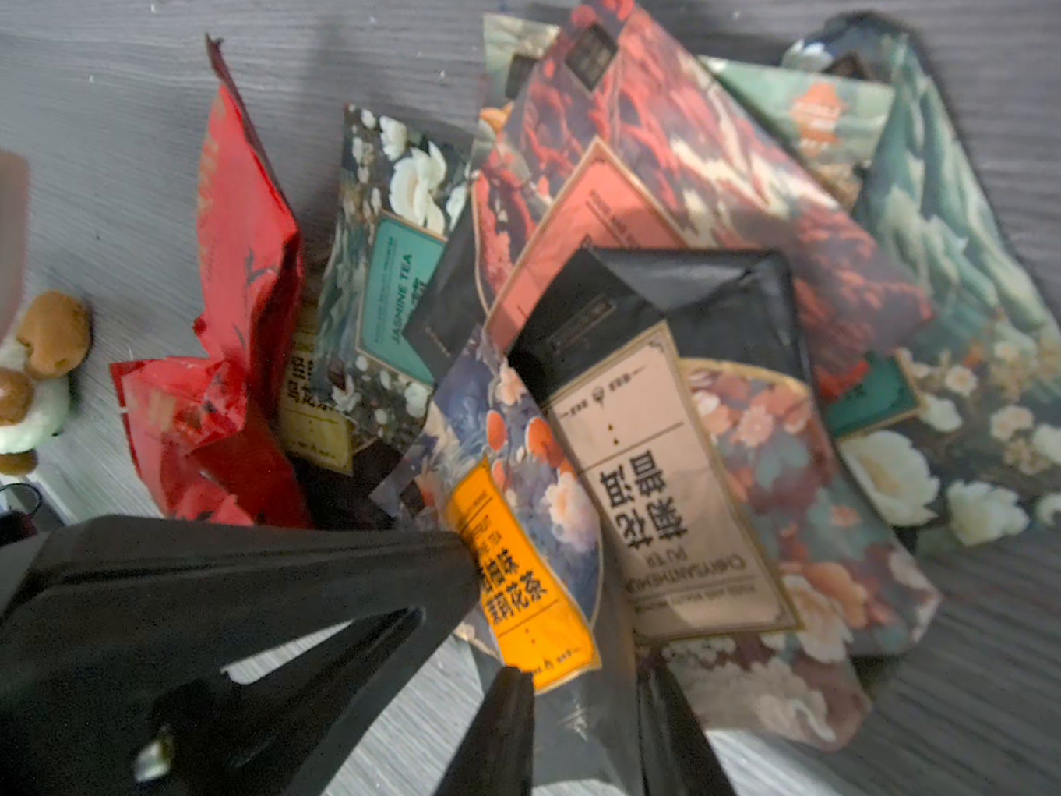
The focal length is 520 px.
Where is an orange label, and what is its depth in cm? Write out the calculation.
Pixel: (540, 627)
Edge pixels: (467, 476), (563, 681)
Size in pixels = √((563 - 467)² + (681 - 476)²) = 226 px
Physical size ≈ 4.3 cm
Depth = focal length × physical size / size in pixels = 520 × 4.3 / 226 = 9.9 cm
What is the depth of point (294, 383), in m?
0.166
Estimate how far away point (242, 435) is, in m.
0.153
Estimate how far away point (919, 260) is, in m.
0.079
